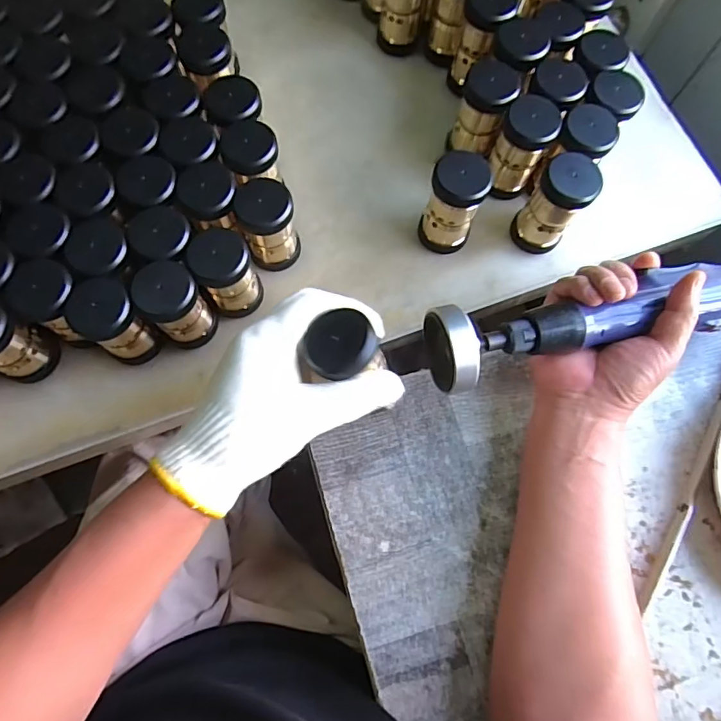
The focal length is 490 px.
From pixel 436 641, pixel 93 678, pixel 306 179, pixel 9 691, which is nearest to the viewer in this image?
pixel 9 691

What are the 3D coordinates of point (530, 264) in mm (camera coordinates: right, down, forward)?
(156, -88, 450)

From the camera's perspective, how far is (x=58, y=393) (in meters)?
0.405

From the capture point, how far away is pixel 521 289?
0.441 m

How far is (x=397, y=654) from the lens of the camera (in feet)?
1.176

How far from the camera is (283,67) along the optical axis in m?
0.502

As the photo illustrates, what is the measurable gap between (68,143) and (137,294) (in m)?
0.150

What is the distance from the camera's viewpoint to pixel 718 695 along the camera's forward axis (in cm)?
35.5

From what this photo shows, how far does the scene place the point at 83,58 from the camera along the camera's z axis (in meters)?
0.413

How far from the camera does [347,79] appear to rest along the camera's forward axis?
0.506 meters

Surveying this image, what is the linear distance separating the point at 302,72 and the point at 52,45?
22.2 centimetres

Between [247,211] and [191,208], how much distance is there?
43 millimetres

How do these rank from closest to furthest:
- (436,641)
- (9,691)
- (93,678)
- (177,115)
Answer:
(9,691), (93,678), (436,641), (177,115)

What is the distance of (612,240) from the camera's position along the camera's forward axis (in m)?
0.457

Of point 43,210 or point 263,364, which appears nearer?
point 263,364

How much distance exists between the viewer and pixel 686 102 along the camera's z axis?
631 millimetres

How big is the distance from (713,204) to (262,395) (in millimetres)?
471

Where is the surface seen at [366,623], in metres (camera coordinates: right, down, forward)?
(0.005, 0.195, 0.363)

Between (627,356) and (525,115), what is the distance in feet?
0.678

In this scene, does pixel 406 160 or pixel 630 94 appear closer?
pixel 630 94

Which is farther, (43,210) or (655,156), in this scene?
(655,156)

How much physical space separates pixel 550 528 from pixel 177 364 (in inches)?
12.49

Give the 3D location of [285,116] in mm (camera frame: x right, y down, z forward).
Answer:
(-74, -240, 481)
